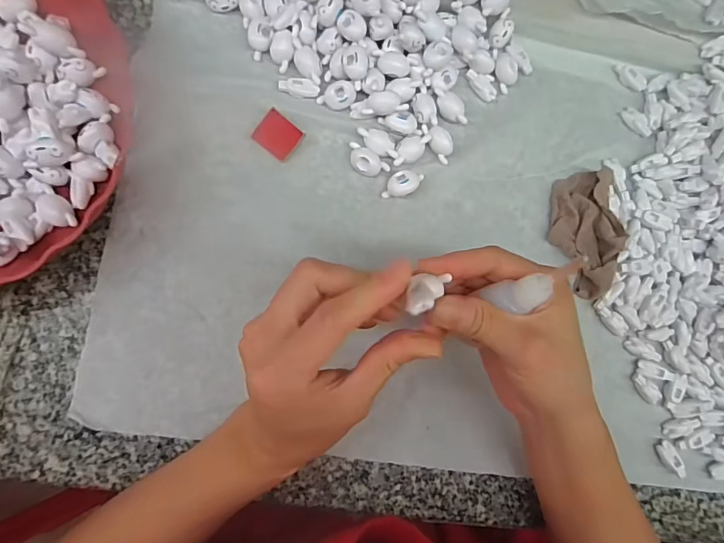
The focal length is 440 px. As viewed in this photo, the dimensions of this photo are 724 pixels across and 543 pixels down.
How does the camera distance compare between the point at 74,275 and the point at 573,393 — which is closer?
the point at 573,393

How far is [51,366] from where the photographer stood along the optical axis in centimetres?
31.5

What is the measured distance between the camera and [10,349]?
31.6 centimetres

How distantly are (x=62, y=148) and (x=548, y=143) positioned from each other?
34.6 cm

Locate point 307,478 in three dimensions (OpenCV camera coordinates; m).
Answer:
(-0.037, 0.148, 0.317)

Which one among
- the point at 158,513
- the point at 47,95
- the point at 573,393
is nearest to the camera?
the point at 573,393

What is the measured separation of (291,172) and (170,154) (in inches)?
3.40

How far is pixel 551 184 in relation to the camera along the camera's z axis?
1.130ft

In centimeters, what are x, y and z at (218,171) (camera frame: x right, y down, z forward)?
(-10.3, -7.4, 33.3)

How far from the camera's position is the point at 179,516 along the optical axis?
26.5cm

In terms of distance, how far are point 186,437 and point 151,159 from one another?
19.9 centimetres

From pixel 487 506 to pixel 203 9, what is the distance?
0.430 metres

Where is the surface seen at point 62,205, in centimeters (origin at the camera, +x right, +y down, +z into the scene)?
(-19.6, -4.3, 30.9)

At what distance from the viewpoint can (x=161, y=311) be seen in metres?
0.321

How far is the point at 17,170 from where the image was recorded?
0.304 metres

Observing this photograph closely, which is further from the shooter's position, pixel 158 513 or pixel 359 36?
pixel 359 36

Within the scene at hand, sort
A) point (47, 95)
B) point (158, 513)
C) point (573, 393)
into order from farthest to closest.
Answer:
1. point (47, 95)
2. point (158, 513)
3. point (573, 393)

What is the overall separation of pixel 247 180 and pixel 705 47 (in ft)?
1.266

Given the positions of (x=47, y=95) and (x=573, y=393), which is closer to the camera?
(x=573, y=393)

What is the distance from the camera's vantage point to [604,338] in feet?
1.092

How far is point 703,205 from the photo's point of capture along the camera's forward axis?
1.067ft

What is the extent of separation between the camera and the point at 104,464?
0.312 meters

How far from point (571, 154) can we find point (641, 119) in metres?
0.066
